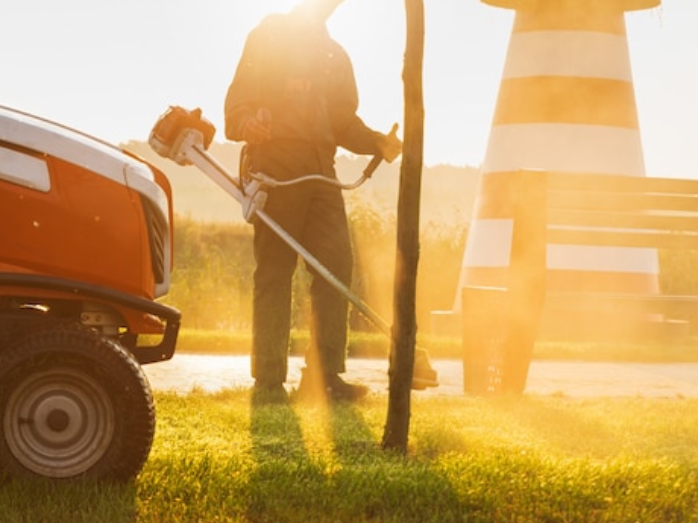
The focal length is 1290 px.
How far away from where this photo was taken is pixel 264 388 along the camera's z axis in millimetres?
6491

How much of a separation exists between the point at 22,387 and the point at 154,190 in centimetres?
74

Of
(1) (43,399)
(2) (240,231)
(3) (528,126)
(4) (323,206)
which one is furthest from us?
(2) (240,231)

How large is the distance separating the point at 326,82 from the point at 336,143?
1.03ft

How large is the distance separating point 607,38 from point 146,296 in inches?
270

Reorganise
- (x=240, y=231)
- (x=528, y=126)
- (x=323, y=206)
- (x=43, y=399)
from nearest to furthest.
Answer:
(x=43, y=399)
(x=323, y=206)
(x=528, y=126)
(x=240, y=231)

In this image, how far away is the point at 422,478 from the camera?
3.96 m

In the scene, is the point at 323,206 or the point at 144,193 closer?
the point at 144,193

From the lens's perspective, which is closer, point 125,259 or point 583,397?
point 125,259

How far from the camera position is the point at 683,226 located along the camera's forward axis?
23.5 ft

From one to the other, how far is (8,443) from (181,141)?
1939 millimetres

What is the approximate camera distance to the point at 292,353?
9297 millimetres

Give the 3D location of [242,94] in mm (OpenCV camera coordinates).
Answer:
(-517, -807, 6219)

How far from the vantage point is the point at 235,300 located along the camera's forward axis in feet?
37.6

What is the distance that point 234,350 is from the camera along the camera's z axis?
930cm

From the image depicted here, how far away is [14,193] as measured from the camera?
145 inches

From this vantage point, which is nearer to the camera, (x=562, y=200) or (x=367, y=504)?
(x=367, y=504)

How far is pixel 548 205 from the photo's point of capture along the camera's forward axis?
267 inches

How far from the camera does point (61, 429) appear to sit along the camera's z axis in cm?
369

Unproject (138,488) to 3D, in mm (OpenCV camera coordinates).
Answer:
(-610, 661, 3714)

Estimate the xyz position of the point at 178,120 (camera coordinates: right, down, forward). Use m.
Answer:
(-0.69, -0.57, 5.22)

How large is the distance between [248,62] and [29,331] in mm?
2814

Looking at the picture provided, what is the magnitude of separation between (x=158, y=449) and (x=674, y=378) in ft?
16.3
